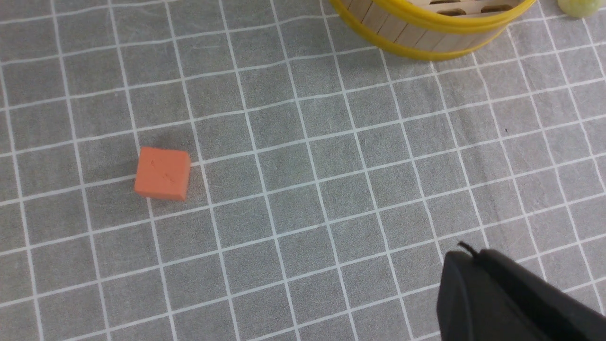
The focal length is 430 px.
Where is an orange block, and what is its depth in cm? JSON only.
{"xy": [162, 173], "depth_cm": 34.5}
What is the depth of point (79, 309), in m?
0.347
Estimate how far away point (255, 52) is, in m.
0.421
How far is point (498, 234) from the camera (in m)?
0.426
